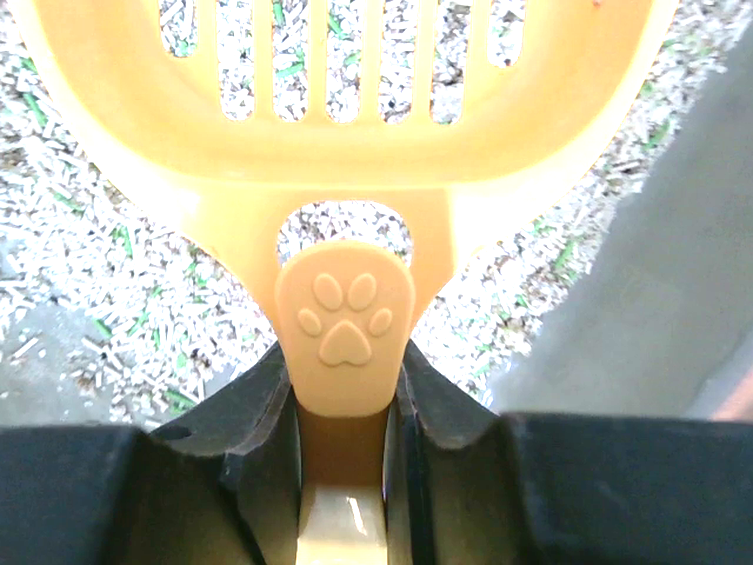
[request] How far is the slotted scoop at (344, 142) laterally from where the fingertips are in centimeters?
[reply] 0.6 right
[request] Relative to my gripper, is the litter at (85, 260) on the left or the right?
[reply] left
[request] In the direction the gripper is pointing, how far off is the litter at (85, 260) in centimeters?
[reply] 2.9
